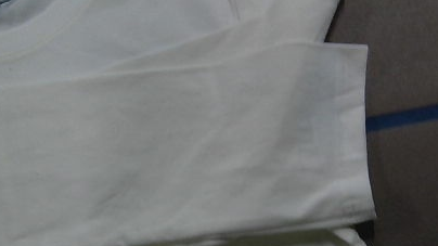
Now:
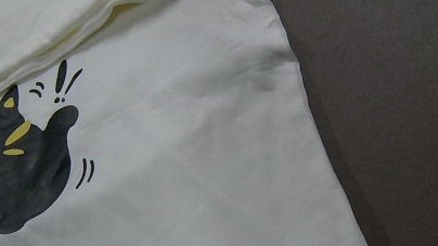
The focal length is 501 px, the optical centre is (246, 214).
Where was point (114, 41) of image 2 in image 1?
out of view
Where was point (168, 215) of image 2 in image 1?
out of view
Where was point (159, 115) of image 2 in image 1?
out of view
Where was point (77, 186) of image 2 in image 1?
out of view
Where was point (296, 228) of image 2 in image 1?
out of view
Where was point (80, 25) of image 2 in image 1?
[168, 241]
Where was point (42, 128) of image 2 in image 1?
out of view
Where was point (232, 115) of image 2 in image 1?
out of view
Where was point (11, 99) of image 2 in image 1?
out of view
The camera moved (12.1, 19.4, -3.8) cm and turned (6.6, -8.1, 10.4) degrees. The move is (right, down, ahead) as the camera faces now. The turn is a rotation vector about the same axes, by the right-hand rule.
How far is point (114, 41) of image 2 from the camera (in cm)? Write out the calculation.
Same point in image 1: out of view, so can't triangulate
Estimated depth ≈ 35.4 cm
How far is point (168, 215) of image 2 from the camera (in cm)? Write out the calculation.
Same point in image 1: out of view, so can't triangulate
Estimated depth ≈ 30.5 cm
